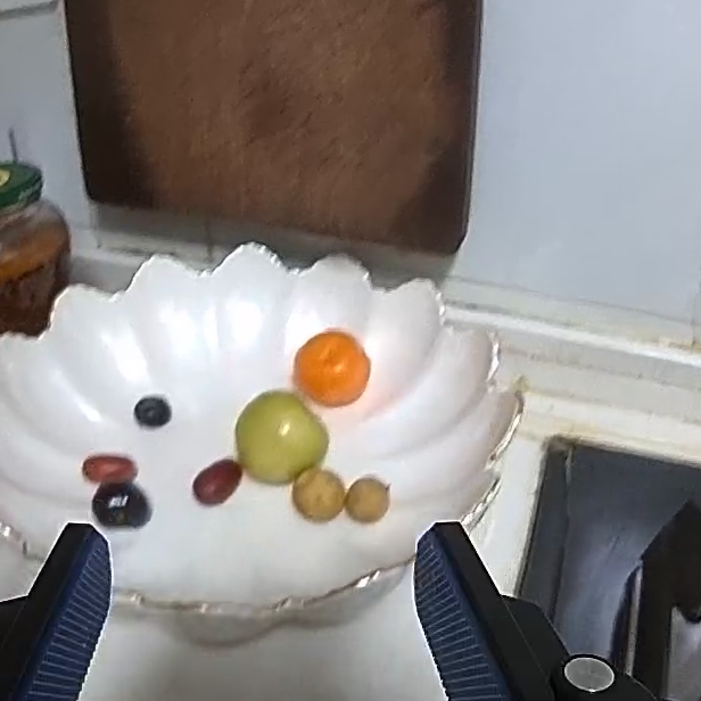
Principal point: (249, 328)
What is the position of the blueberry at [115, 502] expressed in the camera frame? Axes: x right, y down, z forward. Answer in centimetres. [-7.2, 7.6, 33.6]
